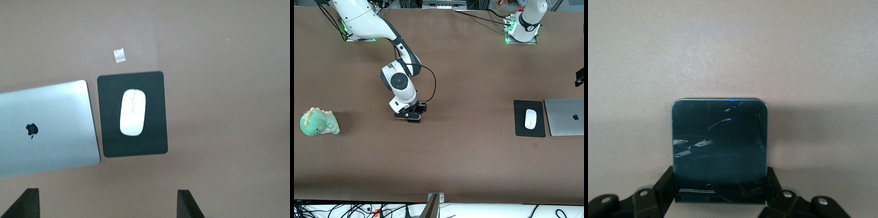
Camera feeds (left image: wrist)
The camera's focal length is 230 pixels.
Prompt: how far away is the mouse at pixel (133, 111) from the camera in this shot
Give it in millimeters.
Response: The camera is 576 millimeters from the mouse at pixel (133, 111).

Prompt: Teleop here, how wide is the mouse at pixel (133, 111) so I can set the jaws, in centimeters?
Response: Around 5.9 centimeters across.

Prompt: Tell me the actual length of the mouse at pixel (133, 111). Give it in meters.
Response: Looks like 0.115 meters.

